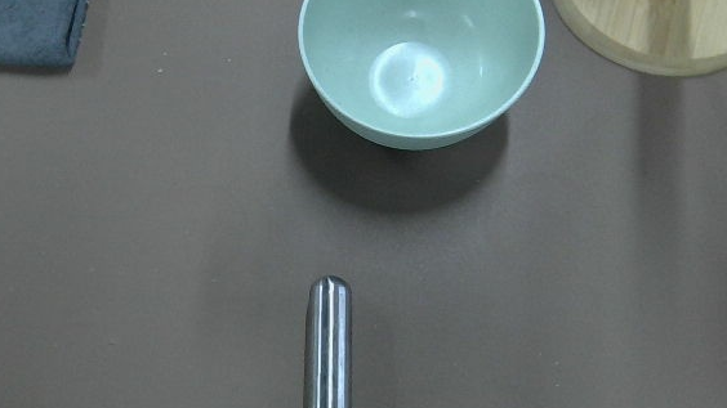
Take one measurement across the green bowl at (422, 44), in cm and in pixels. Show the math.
Physical size ≈ 13.0 cm
Edge pixels: (300, 51), (542, 51)
Size in pixels = 542 - 300 = 242 px
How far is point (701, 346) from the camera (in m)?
0.328
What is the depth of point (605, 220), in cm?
35.0
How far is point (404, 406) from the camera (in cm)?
33.2
